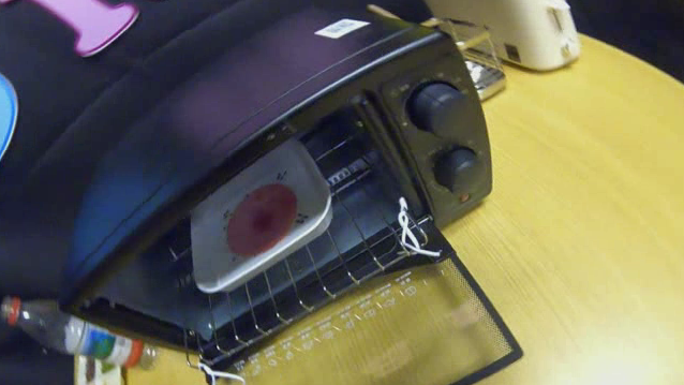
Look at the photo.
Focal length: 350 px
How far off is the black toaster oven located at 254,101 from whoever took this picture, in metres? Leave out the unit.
0.193
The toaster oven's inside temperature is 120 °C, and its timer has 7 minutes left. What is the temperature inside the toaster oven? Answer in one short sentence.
The temperature inside the toaster oven is 120 °C.
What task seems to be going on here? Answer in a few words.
Putting in or taking out a dish
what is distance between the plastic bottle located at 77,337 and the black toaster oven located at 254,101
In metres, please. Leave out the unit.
0.351
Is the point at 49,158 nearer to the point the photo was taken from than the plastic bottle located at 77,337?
No.
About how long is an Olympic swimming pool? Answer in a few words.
50 metres
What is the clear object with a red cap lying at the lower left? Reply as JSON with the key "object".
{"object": "plastic bottle"}
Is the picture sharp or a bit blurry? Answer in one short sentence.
The picture is a bit blurry.
